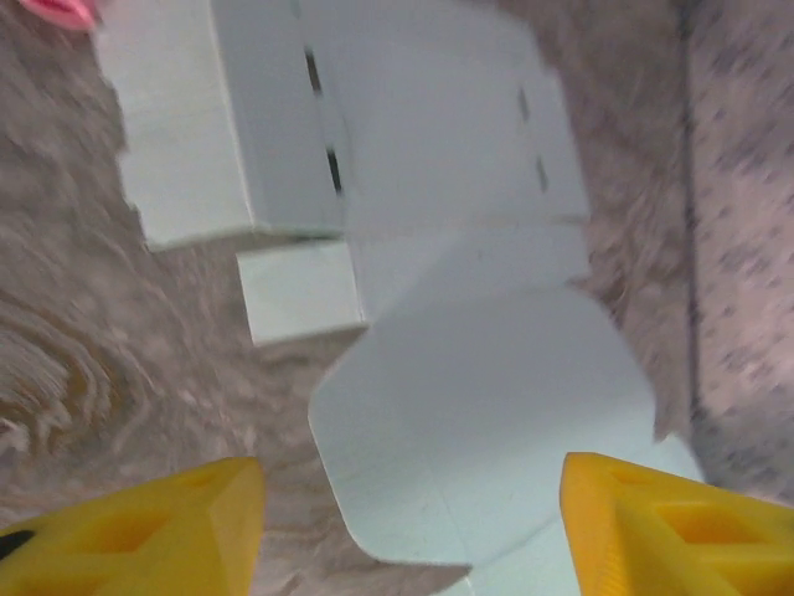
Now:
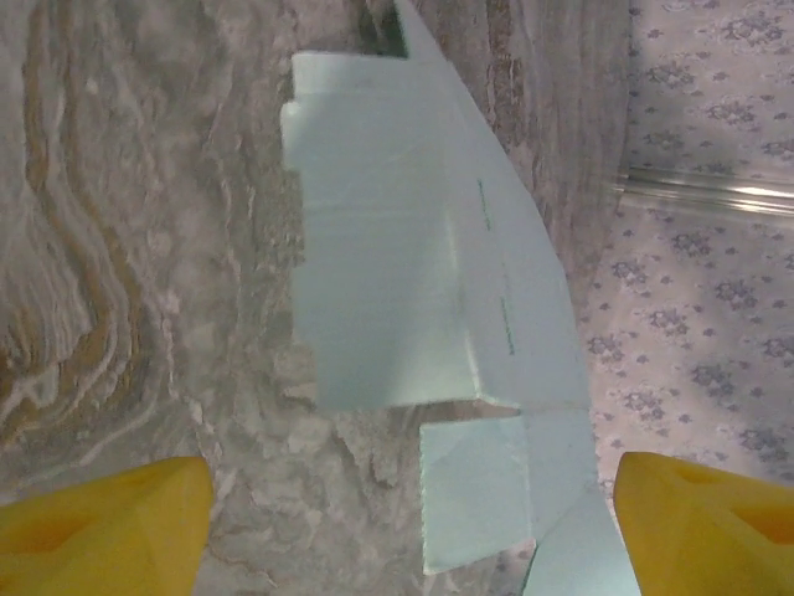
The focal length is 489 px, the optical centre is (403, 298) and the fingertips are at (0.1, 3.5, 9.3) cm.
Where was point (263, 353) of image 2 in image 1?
[224, 339]
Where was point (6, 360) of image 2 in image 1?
[25, 409]
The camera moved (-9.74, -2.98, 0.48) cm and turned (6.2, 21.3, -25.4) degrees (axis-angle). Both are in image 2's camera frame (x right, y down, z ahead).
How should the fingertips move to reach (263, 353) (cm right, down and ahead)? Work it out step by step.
Same point in image 1: (224, 339)
Lens distortion: small
Corrected for the turn = (224, 339) rotated by (-6.2, -21.3, 25.4) degrees = (-38, 259)
Shift in x = -38 - 263 = -301 px
Pixels from centre = -38 - 403 = -441 px
Depth = (focal length · move right - pixels from centre · move ahead) / shift = (489 · (-9.74) - (-441) · 0.48) / (-301) = (-4762.86 - (-211.68)) / (-301) = -4551.18 / (-301) = 15.1 cm
Right of the camera = (x - centre x) · depth / focal length = (263 - 403) · 15.1 / 489 = -4.3 cm
Down from the camera = (y - centre y) · depth / focal length = (353 - 298) · 15.1 / 489 = 1.7 cm
From the fingertips = (right, down, depth) - fingertips = (-4.3, 1.7, 15.1) - (0.1, 3.5, 9.3) = (-4.4, -1.8, 5.8) cm
Would closing now pinch that exact spot? no
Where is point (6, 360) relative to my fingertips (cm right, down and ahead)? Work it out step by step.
Same point in image 1: (25, 409)
Lens distortion: small
Corrected for the turn = (25, 409) rotated by (-6.2, -21.3, 25.4) degrees = (-456, 211)
Shift in x = -456 - 6 = -462 px
Pixels from centre = -456 - 403 = -859 px
Depth = (focal length · move right - pixels from centre · move ahead) / shift = (489 · (-9.74) - (-859) · 0.48) / (-462) = (-4762.86 - (-412.32)) / (-462) = -4350.54 / (-462) = 9.4 cm
Right of the camera ≈ -7.8 cm
Down from the camera ≈ 1.2 cm
From the fingertips = (right, down, depth) - fingertips = (-7.8, 1.2, 9.4) - (0.1, 3.5, 9.3) = (-7.9, -2.3, 0.1) cm
Would closing now pinch that exact spot? no
